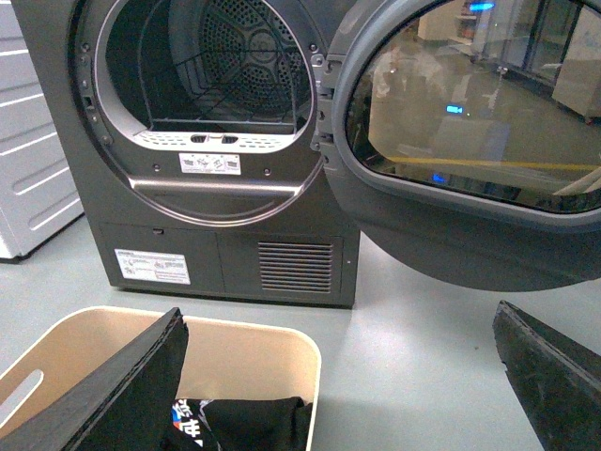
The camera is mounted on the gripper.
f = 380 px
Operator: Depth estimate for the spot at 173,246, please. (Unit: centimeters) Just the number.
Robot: 80.0
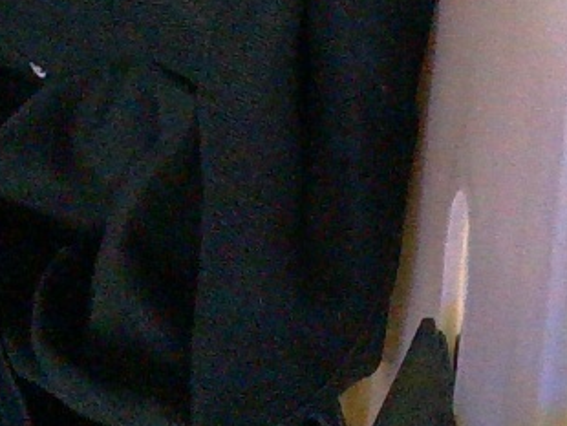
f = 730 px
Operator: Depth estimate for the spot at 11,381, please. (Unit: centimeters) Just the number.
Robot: 20.9
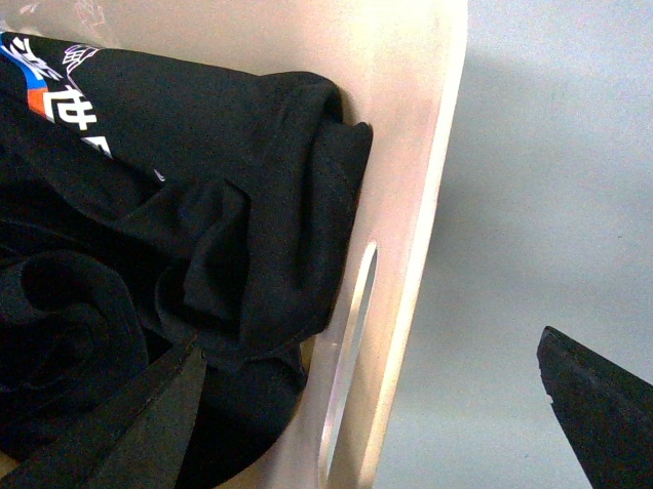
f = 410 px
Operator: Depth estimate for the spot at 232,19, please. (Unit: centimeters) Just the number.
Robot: 19.7
